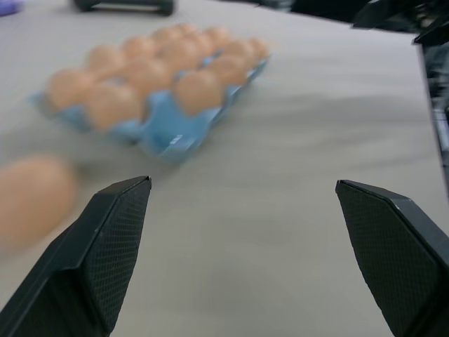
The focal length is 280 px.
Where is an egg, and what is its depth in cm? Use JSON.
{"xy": [39, 184], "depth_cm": 13.8}
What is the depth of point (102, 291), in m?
0.063
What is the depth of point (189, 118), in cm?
22.2
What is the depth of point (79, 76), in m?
0.208
